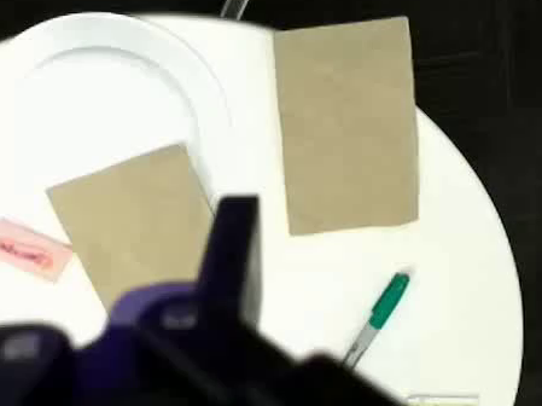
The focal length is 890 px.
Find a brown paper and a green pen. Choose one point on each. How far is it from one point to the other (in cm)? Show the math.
Brown paper: at (342, 64), depth ≈ 66.0 cm
Green pen: at (396, 288), depth ≈ 72.5 cm
Difference across the image ≈ 18.4 cm
Depth difference = 72.5 - 66.0 = 6.5 cm
Straight-line distance = √(difference across the image² + depth difference²) = √(18.4² + 6.5²) = 19.5 cm
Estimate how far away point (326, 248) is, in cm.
70.8
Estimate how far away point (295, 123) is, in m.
0.67
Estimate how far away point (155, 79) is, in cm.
64.1
